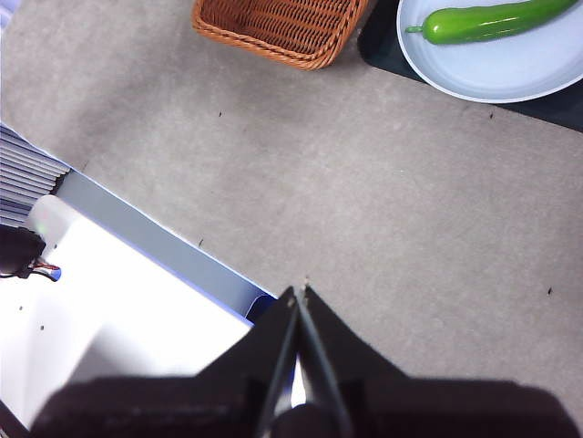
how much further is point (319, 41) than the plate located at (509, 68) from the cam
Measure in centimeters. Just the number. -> 7.1
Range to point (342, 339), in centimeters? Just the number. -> 9.4
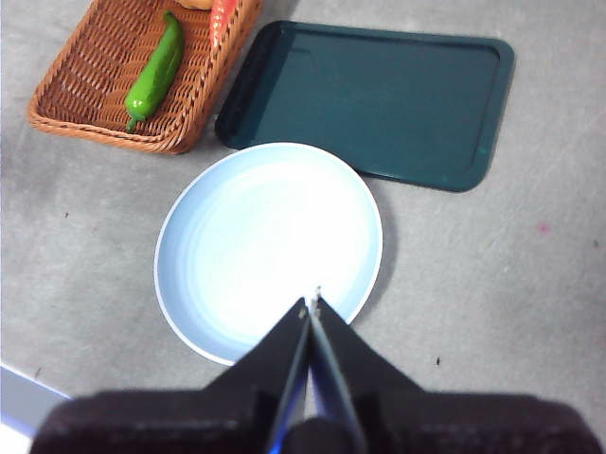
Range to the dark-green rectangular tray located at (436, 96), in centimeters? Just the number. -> 39.9
